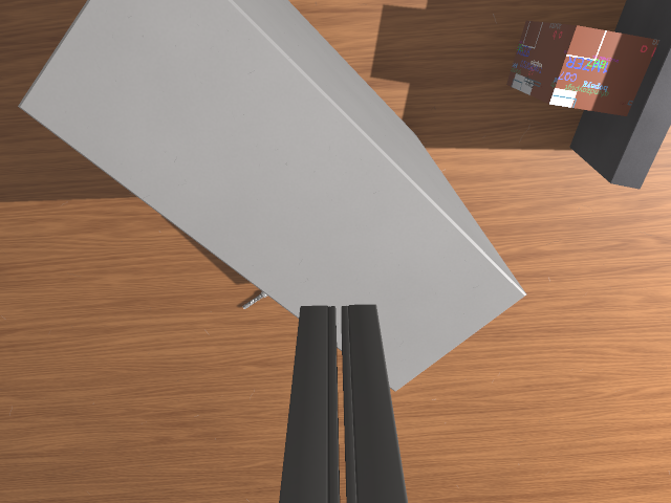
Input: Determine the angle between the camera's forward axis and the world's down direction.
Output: approximately 28 degrees
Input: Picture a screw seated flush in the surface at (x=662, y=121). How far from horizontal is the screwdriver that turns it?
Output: approximately 79 degrees
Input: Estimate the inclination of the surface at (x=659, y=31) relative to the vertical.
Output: approximately 11 degrees
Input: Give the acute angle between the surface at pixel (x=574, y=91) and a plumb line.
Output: approximately 90 degrees
